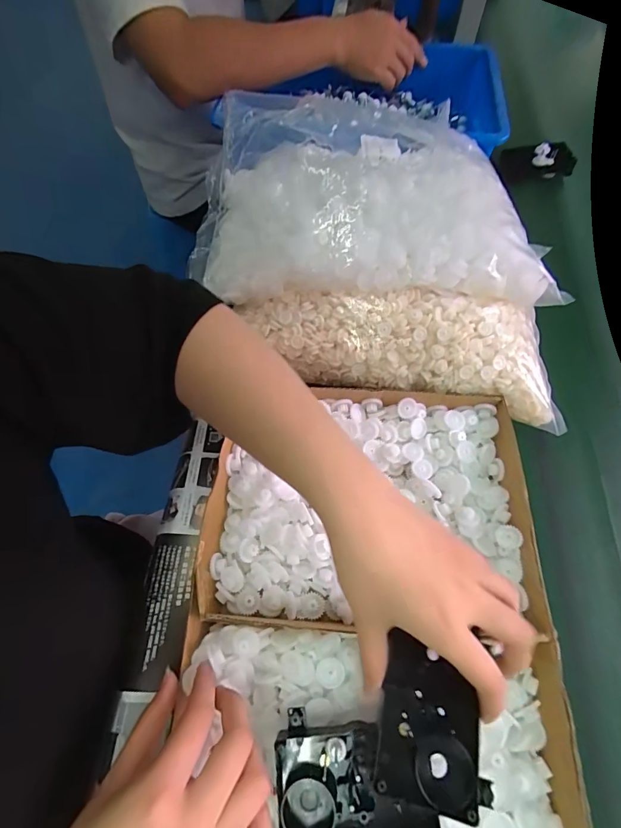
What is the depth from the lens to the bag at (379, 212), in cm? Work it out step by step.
Opposite edges: (193, 248), (548, 250)
True size across the line of sight ~ 36.6 cm
Size in pixels = sqrt((548 - 193)**2 + (250 - 248)**2) = 355 px
Focal length ~ 390 px
Depth = focal length * true size / size in pixels = 390 * 36.6 / 355 = 40.2 cm
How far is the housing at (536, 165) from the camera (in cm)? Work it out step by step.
Opposite edges: (497, 168), (575, 157)
True size across the line of sight ~ 12.5 cm
Size in pixels = sqrt((575 - 497)**2 + (168 - 157)**2) = 79 px
Depth = focal length * true size / size in pixels = 390 * 12.5 / 79 = 61.7 cm
